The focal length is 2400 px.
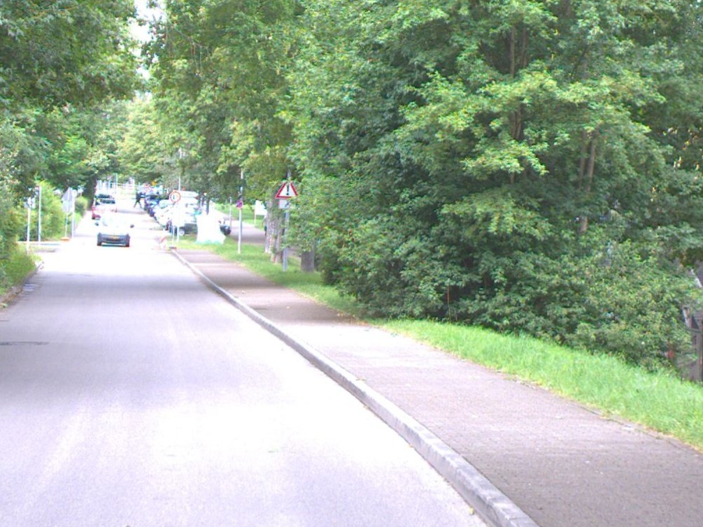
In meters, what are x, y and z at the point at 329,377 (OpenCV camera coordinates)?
(-0.29, 1.47, 31.09)

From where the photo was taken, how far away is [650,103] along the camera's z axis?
142ft

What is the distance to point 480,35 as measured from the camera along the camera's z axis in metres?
43.5

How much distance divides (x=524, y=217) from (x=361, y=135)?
691 cm

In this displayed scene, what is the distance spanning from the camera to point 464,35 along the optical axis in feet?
146

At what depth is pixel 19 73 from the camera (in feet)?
91.4

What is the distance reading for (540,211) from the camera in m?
46.0

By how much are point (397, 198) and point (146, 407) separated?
2112cm

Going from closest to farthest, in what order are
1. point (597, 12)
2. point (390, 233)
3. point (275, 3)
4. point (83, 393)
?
point (83, 393)
point (597, 12)
point (390, 233)
point (275, 3)

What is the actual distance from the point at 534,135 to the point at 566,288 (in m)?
3.09

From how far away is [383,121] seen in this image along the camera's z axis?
148 ft

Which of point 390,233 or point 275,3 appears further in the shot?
point 275,3

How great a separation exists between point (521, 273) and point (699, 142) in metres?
5.90

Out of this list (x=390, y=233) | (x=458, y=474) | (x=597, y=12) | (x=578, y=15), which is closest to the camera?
(x=458, y=474)

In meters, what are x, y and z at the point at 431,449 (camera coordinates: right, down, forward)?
(0.64, 1.47, 19.17)

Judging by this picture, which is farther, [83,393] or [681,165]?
[681,165]

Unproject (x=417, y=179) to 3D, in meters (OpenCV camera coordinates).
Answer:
(1.26, -1.56, 45.18)

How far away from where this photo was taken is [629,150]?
1742 inches

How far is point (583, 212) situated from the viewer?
4455 cm

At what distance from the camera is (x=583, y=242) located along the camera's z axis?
44.3 m

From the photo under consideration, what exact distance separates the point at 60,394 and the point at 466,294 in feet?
60.3

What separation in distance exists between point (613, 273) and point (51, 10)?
2006 centimetres
